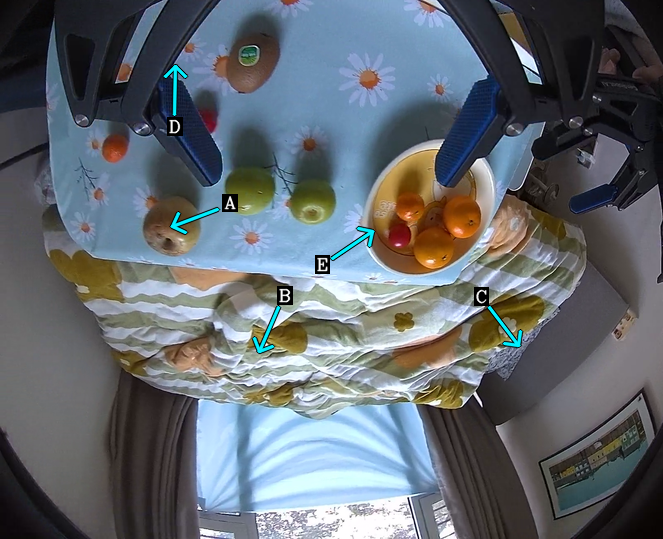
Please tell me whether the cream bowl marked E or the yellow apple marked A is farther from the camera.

cream bowl

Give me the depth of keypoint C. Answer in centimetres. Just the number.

95.1

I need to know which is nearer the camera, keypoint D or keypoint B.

keypoint D

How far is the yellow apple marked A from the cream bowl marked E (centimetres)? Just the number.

23.8

